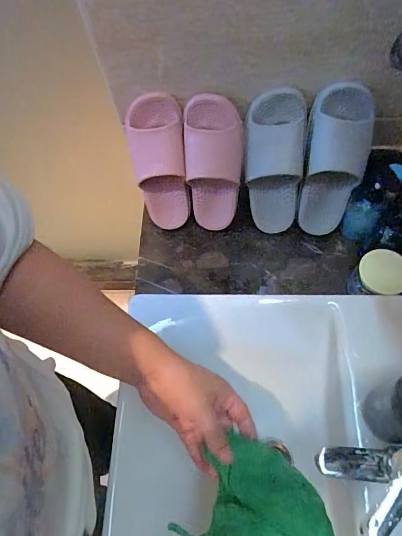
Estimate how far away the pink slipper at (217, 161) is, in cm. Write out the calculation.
Edges: (213, 94), (213, 231)
True size across the view ≈ 26.0 cm
Size in pixels = 231 - 94 = 137 px
Focal length ≈ 380 px
Depth = focal length * true size / size in pixels = 380 * 26.0 / 137 = 72.1 cm
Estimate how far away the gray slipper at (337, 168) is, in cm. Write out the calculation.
Edges: (346, 82), (327, 234)
True size across the view ≈ 28.2 cm
Size in pixels = sqrt((346 - 327)^2 + (234 - 82)^2) = 153 px
Depth = focal length * true size / size in pixels = 380 * 28.2 / 153 = 70.0 cm
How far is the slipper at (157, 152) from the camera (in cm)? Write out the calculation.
Edges: (152, 92), (164, 229)
True size across the view ≈ 26.0 cm
Size in pixels = sqrt((164 - 152)^2 + (229 - 92)^2) = 138 px
Depth = focal length * true size / size in pixels = 380 * 26.0 / 138 = 71.6 cm
